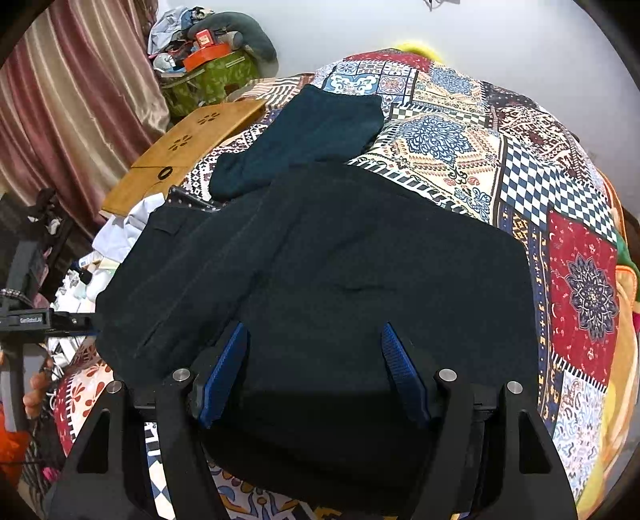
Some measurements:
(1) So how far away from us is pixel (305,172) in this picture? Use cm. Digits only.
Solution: 20.2
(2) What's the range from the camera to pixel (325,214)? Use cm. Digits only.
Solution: 17.2
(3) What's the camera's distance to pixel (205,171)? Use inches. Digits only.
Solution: 14.8
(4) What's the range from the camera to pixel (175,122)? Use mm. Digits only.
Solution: 1302
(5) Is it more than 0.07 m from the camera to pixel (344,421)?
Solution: yep
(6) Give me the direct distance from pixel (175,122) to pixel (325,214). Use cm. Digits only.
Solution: 176.8
